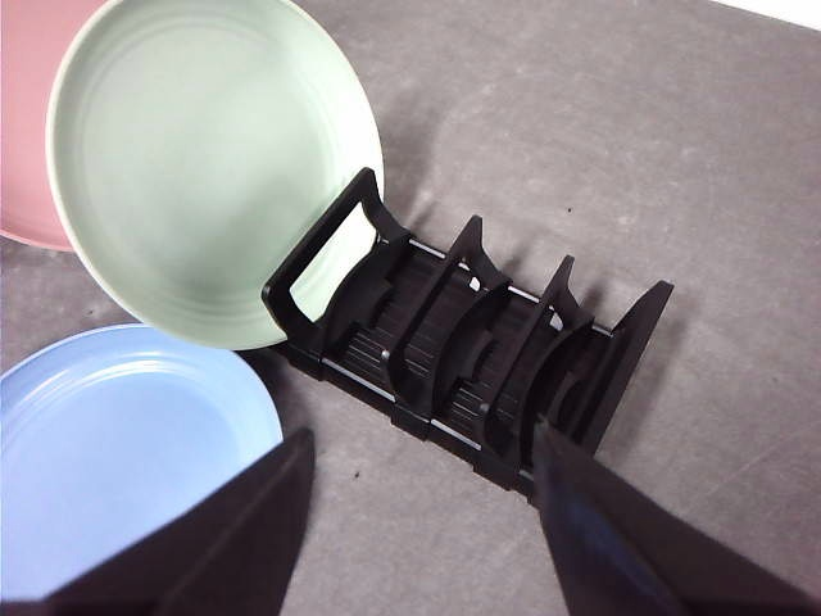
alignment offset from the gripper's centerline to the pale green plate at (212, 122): Left by 11.7cm / up by 5.0cm
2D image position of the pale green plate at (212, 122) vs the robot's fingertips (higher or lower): Higher
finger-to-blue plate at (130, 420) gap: 28.8cm
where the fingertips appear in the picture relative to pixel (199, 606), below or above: Above
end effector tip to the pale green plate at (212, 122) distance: 26.9cm
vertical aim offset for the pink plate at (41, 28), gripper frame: Up by 10.4cm
